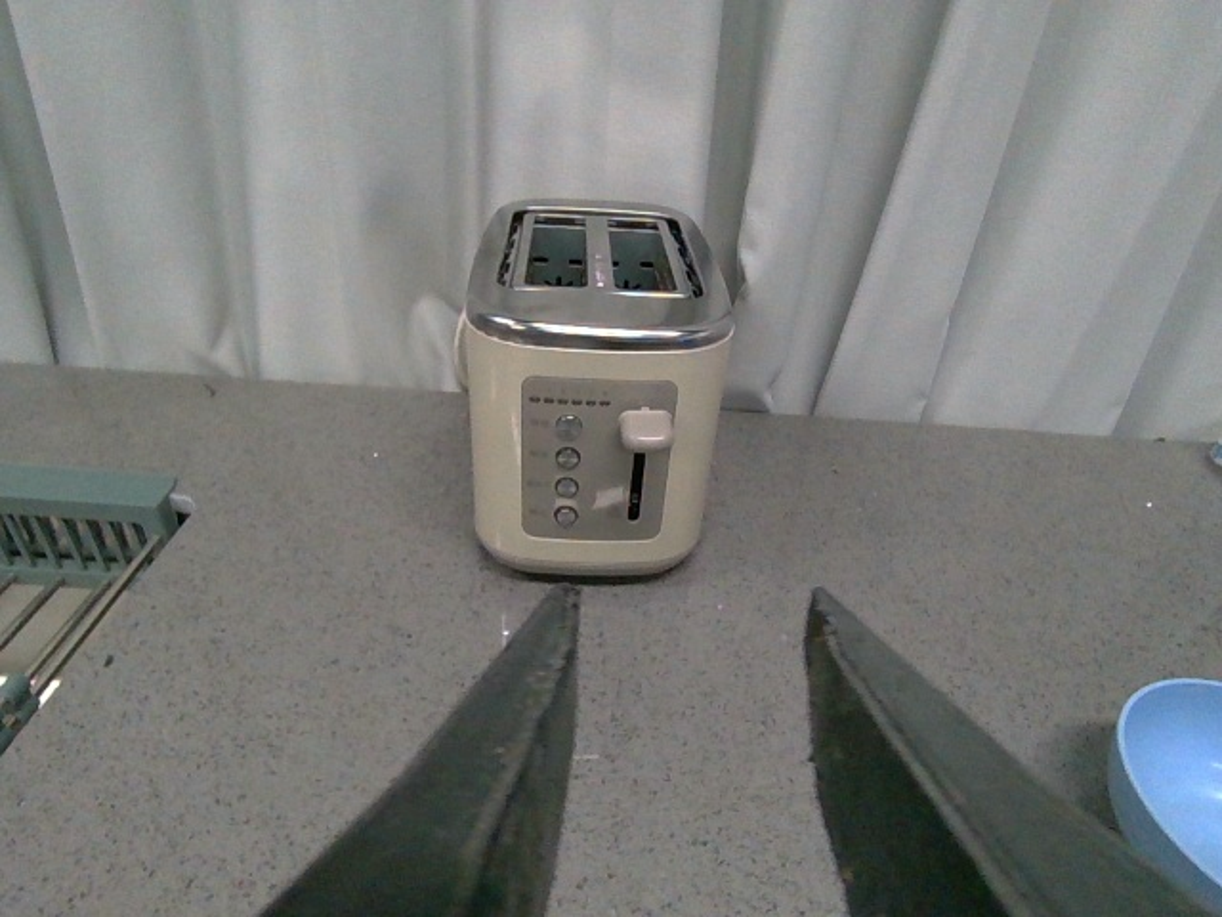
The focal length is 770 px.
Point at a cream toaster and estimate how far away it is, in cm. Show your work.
Position in the image: (596, 325)
Endpoints: (466, 380), (721, 396)
Size in pixels = sqrt((721 - 466)^2 + (396 - 380)^2) = 256 px
True size ≈ 14.5 cm
Depth = focal length * true size / size in pixels = 770 * 14.5 / 256 = 43.6 cm
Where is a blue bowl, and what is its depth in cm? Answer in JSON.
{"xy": [1165, 768], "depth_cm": 39.2}
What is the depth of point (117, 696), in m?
0.410
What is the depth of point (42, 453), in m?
0.600
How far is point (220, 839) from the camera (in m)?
0.347
